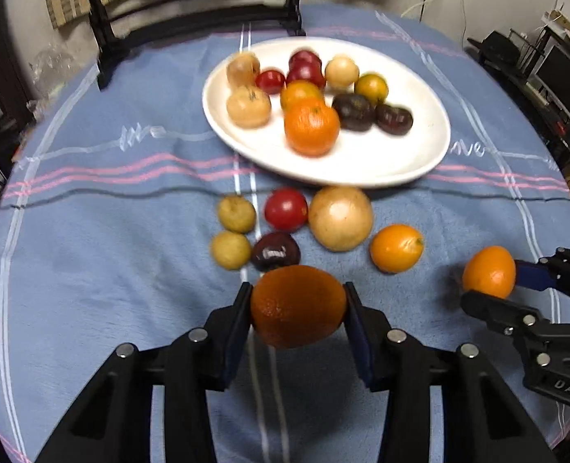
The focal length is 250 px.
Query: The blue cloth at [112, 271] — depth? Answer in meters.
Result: about 0.164 meters
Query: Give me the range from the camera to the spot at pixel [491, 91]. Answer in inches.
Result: about 11.7 inches
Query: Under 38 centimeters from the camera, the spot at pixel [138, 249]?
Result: yep
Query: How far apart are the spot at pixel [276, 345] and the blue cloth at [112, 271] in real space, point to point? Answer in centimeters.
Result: about 14.8 centimeters
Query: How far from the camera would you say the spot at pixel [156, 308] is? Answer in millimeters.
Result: about 155 millimeters
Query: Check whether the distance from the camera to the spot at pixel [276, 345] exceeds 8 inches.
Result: nope
